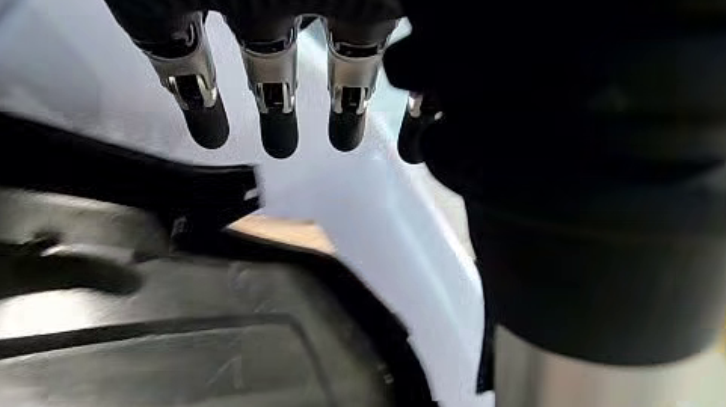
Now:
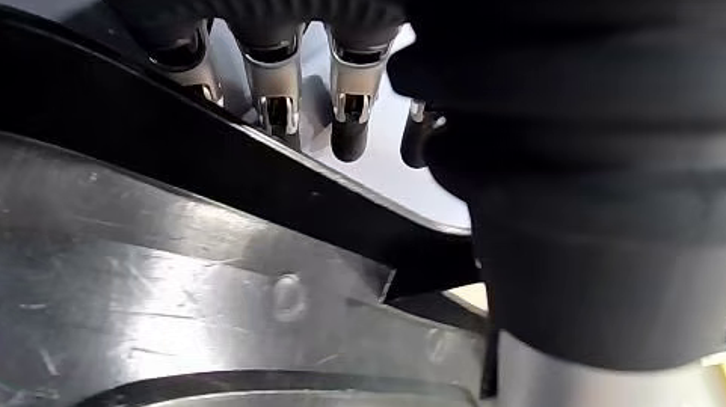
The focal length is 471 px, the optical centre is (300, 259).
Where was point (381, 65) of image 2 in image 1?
on the gripper
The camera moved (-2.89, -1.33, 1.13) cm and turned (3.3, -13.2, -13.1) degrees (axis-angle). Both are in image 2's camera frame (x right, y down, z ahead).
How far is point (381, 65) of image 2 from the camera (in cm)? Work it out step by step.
Same point in image 1: it moves with the camera, so can't triangulate
Depth by eye ~ 14.5 cm
